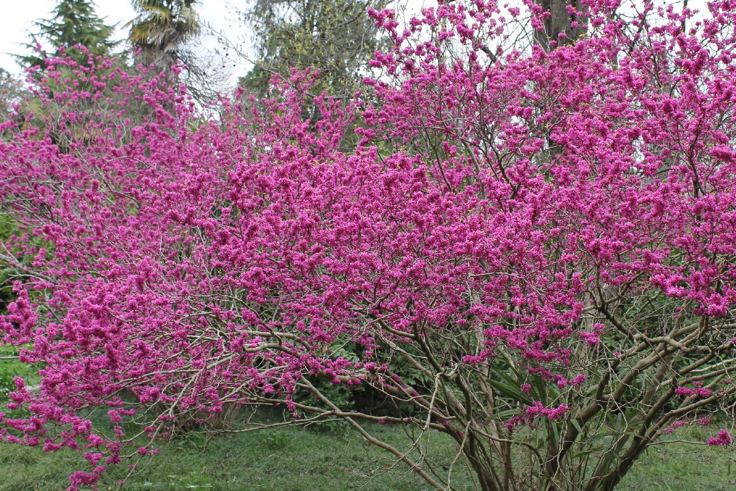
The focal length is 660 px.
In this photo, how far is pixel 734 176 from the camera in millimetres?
3595

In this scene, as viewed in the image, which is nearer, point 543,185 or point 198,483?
point 543,185

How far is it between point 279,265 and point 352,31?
7744 millimetres

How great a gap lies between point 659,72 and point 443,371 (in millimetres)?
2533

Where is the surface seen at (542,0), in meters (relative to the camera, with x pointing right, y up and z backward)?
(2.23, 3.13, -8.35)

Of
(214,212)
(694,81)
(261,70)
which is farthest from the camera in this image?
(261,70)

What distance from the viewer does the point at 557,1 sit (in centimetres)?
808

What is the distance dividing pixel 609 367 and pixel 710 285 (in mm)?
750

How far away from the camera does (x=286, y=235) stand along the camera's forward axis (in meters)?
3.77

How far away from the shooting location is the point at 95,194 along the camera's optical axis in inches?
210

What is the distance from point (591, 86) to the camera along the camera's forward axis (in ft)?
15.0

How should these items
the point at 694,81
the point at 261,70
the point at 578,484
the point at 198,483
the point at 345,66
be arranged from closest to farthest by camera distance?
the point at 694,81, the point at 578,484, the point at 198,483, the point at 345,66, the point at 261,70

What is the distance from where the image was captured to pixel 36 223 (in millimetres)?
6583

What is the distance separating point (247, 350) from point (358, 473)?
3033 millimetres

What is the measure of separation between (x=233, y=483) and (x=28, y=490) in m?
1.64

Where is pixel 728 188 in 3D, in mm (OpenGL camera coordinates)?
(2023, 321, -3603)

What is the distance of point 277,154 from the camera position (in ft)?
15.2

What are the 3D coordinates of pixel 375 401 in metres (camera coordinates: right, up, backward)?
(0.11, -2.22, -9.41)

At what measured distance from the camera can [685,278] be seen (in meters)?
3.22

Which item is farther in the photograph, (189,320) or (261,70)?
(261,70)

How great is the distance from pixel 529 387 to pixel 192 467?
3.73 meters

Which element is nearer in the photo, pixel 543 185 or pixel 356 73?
pixel 543 185

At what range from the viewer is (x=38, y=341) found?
3539 mm
